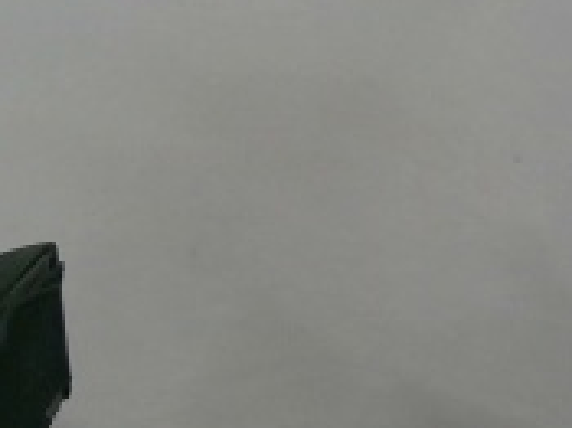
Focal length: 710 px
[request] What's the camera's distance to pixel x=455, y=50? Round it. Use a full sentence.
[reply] From where the picture was taken, pixel x=455, y=50 is about 7 inches away.
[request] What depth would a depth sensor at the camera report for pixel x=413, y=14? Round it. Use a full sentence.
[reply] Pixel x=413, y=14 is at a depth of 7 inches.
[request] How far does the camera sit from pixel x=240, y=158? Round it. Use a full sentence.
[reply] In camera coordinates, pixel x=240, y=158 has a depth of 6 inches.
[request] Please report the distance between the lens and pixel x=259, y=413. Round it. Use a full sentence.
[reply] Relative to the camera, pixel x=259, y=413 sits at a depth of 5 inches.
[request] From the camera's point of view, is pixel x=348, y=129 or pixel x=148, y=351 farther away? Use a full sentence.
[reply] Of pixel x=148, y=351 and pixel x=348, y=129, the more distant from the viewpoint is pixel x=348, y=129.
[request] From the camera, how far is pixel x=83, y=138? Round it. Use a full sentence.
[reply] Pixel x=83, y=138 sits 6 inches from the camera.
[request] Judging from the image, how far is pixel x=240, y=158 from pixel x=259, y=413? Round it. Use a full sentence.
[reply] A string stretched from pixel x=240, y=158 to pixel x=259, y=413 would measure 2 inches.
